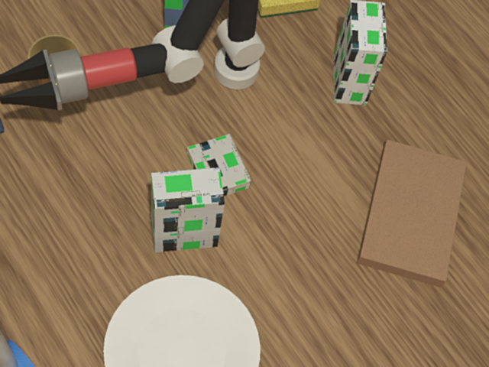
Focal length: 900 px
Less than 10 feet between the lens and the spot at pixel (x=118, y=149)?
yes
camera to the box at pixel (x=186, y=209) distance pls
The camera is 4.2 feet from the box at pixel (x=186, y=209).
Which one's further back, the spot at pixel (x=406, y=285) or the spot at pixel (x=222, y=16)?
That would be the spot at pixel (x=222, y=16).
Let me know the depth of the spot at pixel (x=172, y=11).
It's roughly 5.0 feet from the lens.
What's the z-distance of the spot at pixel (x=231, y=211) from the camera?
Estimated at 4.7 feet.
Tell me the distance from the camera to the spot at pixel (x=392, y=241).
I'd say 4.6 feet.
